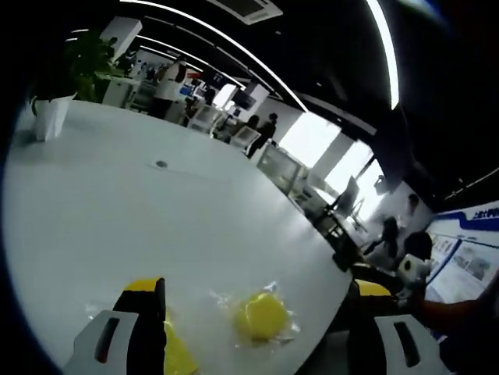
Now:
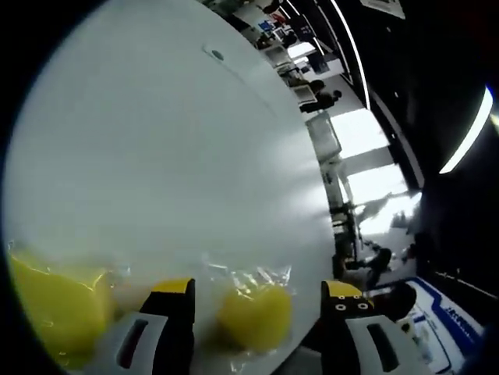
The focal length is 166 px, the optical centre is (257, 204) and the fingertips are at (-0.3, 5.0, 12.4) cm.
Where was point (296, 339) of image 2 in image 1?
[319, 328]
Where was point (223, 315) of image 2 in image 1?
[234, 322]
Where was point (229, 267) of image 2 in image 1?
[232, 292]
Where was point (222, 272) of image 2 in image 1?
[227, 296]
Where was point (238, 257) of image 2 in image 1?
[236, 285]
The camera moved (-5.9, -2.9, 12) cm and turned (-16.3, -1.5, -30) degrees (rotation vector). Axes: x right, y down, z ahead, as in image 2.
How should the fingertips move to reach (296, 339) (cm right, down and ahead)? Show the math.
Same point in image 1: (319, 328)
Lens distortion: noticeable, but triangulation still works here
Corrected for the turn = (319, 328) rotated by (16.3, 1.5, 30) degrees = (265, 280)
Disparity in y = 280 - 339 = -59 px
Pixels from centre = 280 - 204 = 76 px
Depth = (focal length * move down - pixels from centre * move ahead) / disparity = (166 * (-2.9) - 76 * 12) / (-59) = (-481.4 - 912) / (-59) = -1393.4 / (-59) = 23.6 cm
Right of the camera ≈ 7.6 cm
Down from the camera ≈ 26.4 cm
Offset = (right, down, depth) - fingertips = (7.6, 26.4, 23.6) - (-0.3, 5.0, 12.4) = (7.9, 21.4, 11.2) cm
If I closed now, would that point be between the fingertips? no
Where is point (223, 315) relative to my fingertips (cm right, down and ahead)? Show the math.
Same point in image 1: (234, 322)
Lens distortion: noticeable, but triangulation still works here
Corrected for the turn = (234, 322) rotated by (16.3, 1.5, 30) degrees = (203, 241)
Disparity in y = 241 - 315 = -74 px
Pixels from centre = 241 - 204 = 37 px
Depth = (focal length * move down - pixels from centre * move ahead) / disparity = (166 * (-2.9) - 37 * 12) / (-74) = (-481.4 - 444) / (-74) = -925.4 / (-74) = 12.5 cm
Right of the camera ≈ -3.2 cm
Down from the camera ≈ 10.2 cm
Offset = (right, down, depth) - fingertips = (-3.2, 10.2, 12.5) - (-0.3, 5.0, 12.4) = (-2.9, 5.2, 0.1) cm
If I closed now, would that point be between the fingertips? no
